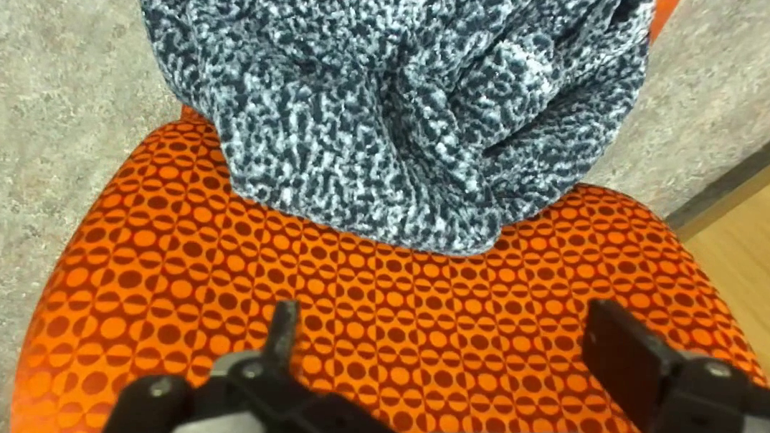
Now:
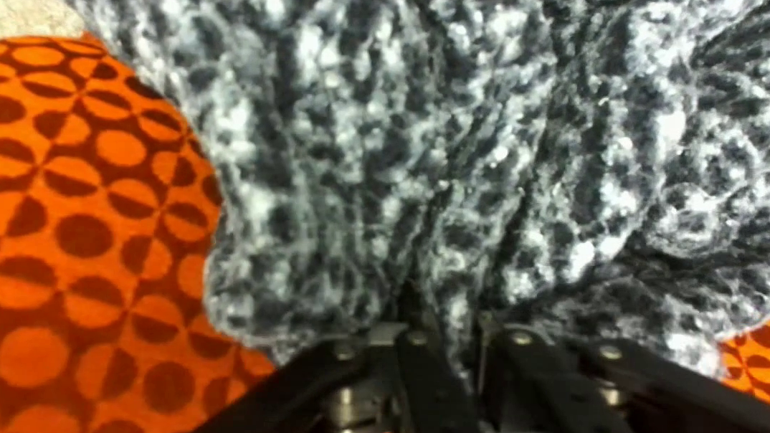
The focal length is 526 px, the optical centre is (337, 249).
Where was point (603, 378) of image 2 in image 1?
on the gripper
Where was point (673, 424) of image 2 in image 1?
on the gripper
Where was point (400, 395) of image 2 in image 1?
on the gripper
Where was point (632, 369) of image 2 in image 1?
on the gripper
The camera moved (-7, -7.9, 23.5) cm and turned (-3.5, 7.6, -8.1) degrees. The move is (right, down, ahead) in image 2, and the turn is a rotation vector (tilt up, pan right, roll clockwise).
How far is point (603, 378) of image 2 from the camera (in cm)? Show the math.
Match in image 1: it moves with the camera, so can't triangulate
Depth by eye: about 11.5 cm
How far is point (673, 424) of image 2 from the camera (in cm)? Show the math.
Match in image 1: it moves with the camera, so can't triangulate
Depth by eye: about 10.6 cm
